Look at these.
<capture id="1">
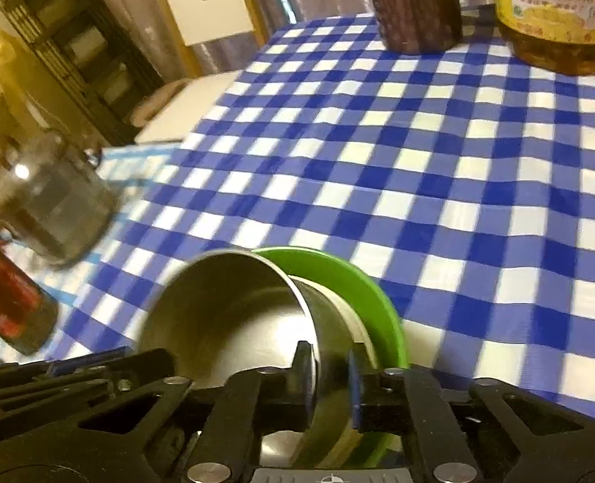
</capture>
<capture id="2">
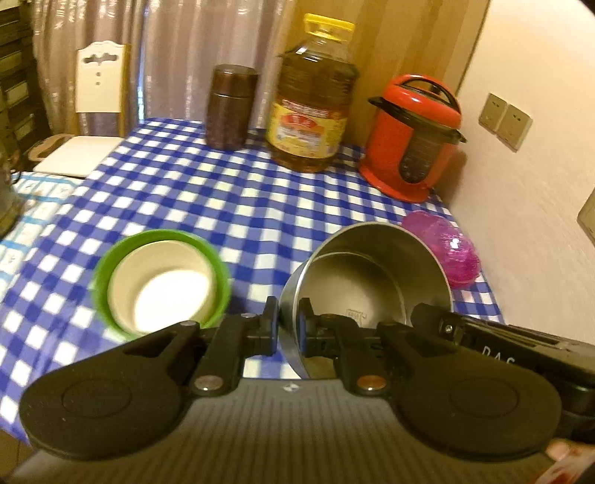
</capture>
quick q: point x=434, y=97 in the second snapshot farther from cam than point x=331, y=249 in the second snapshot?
Yes

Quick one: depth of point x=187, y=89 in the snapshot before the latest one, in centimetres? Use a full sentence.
Point x=187, y=89 in the snapshot before the latest one has a depth from the camera of 148 cm.

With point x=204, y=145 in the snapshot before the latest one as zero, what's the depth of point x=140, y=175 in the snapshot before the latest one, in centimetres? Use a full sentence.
The offset in depth of point x=140, y=175 in the snapshot before the latest one relative to point x=204, y=145 in the snapshot before the latest one is 58 cm.

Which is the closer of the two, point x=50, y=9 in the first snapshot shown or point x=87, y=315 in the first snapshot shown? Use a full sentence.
Comparing point x=50, y=9 in the first snapshot shown with point x=87, y=315 in the first snapshot shown, the nearer to the camera is point x=87, y=315 in the first snapshot shown.

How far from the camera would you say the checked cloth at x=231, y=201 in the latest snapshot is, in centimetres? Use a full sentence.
The checked cloth at x=231, y=201 in the latest snapshot has a depth from the camera of 50 cm.

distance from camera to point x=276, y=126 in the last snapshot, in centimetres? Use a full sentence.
Measured from the camera, point x=276, y=126 in the last snapshot is 57 cm away.

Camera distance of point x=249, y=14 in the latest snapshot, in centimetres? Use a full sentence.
Point x=249, y=14 in the latest snapshot is at a depth of 110 cm.

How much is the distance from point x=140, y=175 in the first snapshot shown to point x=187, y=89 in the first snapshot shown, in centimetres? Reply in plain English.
Straight-line distance, point x=140, y=175 in the first snapshot shown to point x=187, y=89 in the first snapshot shown: 57 cm.

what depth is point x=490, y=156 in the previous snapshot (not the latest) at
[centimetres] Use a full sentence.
Relative to the camera, point x=490, y=156 in the previous snapshot (not the latest) sits at a depth of 33 cm.

